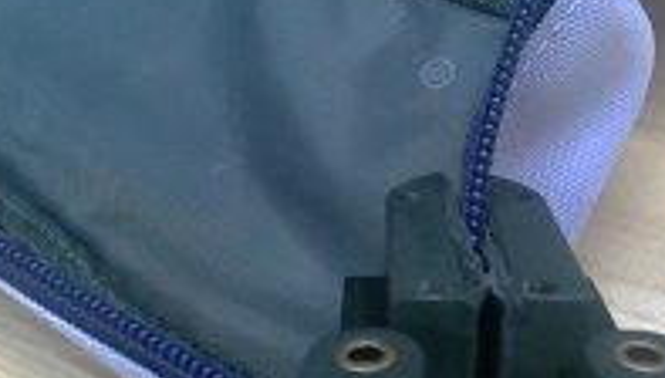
Tell me how far into the scene the pouch located at [190, 79] sits, measured from the camera. Measure in cm.
Answer: 16.6 cm
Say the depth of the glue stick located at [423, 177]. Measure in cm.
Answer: I can't find the glue stick in this picture.
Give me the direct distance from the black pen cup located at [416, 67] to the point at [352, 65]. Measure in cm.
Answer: This photo doesn't show any black pen cup.
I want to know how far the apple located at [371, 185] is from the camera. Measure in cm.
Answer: I'd need a view that shows the apple, and this one doesn't.
Along the optical axis, what's the offset from the point at [359, 372] to the point at [305, 99]? Measure in cm.
Answer: 8.6 cm
